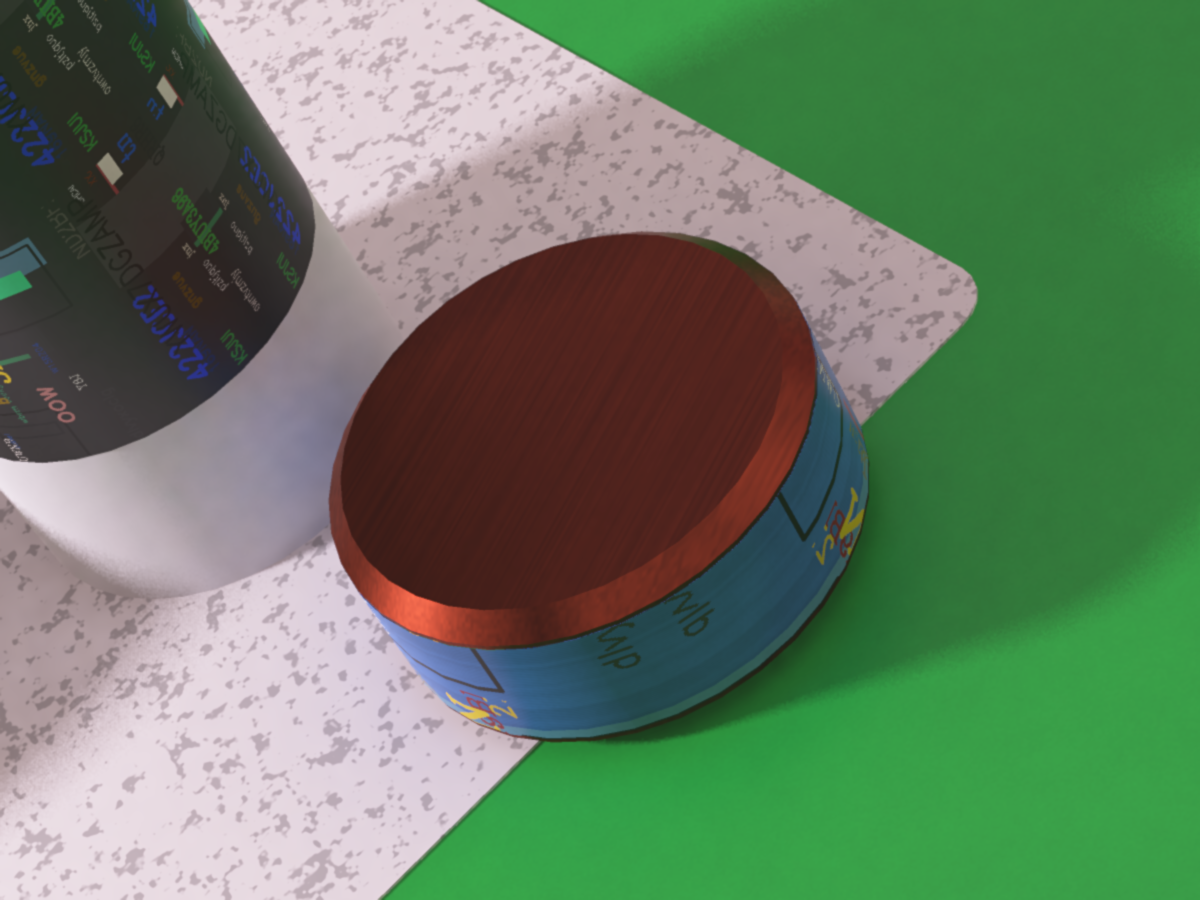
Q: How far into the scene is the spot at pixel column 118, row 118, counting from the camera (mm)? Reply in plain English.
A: Estimated at 551mm.
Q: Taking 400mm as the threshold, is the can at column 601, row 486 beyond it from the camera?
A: yep
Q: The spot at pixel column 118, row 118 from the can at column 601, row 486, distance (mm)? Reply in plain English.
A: Just about 96mm.
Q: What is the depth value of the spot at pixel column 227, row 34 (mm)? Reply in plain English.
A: It's 716mm away.
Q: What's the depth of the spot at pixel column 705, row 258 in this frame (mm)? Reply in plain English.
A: It's roughly 569mm from the lens.
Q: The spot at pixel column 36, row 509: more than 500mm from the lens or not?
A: yep
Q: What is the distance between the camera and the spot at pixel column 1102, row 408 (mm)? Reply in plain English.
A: Roughly 564mm.
